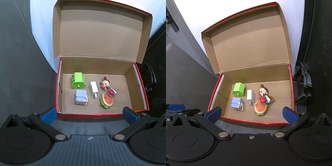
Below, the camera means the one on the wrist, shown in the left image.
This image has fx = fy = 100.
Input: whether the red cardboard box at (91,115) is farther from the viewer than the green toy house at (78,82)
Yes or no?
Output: no
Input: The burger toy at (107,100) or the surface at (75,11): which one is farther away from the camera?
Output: the burger toy at (107,100)
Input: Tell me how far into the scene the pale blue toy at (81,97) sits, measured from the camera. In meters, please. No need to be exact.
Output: 0.36 m
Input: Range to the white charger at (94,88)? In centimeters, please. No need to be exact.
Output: 39 cm
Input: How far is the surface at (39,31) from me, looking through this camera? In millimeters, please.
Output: 368 mm
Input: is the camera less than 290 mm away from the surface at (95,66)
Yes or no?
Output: no
